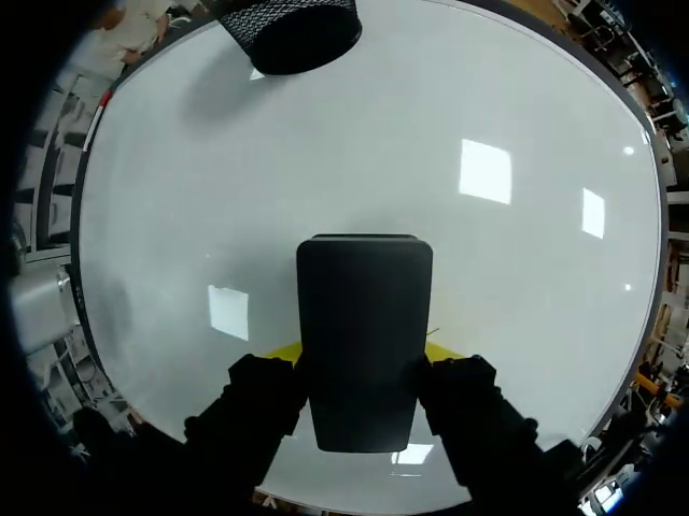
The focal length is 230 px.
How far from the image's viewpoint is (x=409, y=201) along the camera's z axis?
0.355ft

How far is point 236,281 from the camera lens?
0.401 feet

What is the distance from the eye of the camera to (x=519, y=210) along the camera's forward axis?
10.2 cm

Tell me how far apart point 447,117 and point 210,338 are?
207 mm

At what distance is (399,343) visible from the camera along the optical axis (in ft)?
0.274

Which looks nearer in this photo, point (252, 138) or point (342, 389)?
point (342, 389)

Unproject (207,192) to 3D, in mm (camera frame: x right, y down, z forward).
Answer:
(-97, -42, 118)

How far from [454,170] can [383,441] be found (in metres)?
0.144

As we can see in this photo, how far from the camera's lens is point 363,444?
86mm

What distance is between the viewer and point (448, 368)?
0.075 meters

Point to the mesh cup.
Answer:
(289, 30)

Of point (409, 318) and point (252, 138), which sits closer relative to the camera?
point (409, 318)

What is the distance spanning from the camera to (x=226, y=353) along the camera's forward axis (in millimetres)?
130

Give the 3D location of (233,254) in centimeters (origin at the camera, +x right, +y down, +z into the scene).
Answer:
(-7.4, -0.2, 12.0)

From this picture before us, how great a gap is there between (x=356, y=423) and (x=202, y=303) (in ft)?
0.402

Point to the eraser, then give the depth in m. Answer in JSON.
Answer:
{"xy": [365, 339], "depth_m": 0.083}

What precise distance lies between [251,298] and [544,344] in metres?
0.196

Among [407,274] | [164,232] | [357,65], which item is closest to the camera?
[407,274]

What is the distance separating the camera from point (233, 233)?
11.9 cm
